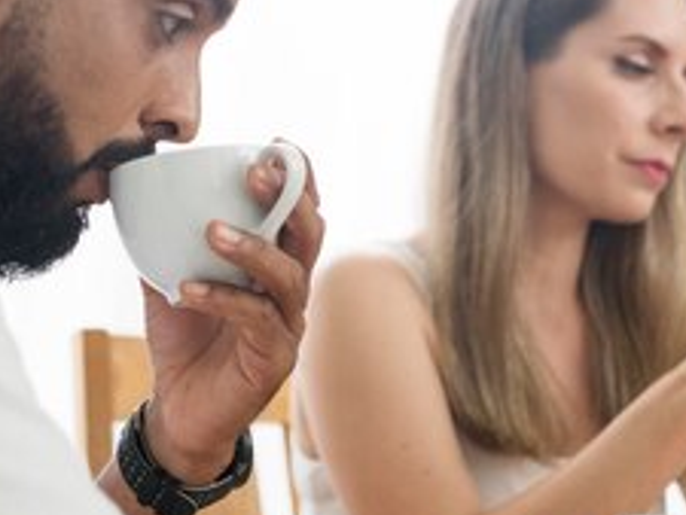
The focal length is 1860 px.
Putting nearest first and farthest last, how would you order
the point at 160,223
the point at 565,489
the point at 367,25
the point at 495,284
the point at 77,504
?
the point at 77,504 → the point at 160,223 → the point at 565,489 → the point at 495,284 → the point at 367,25

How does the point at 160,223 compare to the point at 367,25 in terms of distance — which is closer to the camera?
the point at 160,223

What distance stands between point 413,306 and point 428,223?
19 cm

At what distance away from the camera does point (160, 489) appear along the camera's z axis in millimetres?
1230

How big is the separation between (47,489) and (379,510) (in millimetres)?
1040

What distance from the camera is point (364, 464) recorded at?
1.68m

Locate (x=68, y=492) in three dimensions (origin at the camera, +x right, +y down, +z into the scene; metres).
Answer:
(-0.09, 0.08, 0.64)

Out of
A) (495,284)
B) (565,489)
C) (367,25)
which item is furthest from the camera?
(367,25)

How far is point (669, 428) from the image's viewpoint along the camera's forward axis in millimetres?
1555

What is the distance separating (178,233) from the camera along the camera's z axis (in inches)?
42.7

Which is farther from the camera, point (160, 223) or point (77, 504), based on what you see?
point (160, 223)

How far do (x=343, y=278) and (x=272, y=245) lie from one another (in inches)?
27.0

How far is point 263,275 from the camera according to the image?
1126mm

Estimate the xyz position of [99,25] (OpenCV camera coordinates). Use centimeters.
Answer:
(-12, -12, 94)

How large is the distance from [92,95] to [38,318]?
1.66 m

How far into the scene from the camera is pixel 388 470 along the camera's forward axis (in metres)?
1.66

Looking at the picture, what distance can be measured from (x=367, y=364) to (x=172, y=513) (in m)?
0.53

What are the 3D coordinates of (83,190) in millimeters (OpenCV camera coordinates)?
(-140, -36, 1000)

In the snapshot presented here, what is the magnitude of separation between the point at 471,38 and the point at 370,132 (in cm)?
79

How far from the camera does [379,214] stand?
2.80 meters

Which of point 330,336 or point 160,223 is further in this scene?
point 330,336

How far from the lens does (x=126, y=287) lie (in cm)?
261

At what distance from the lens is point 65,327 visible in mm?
2587
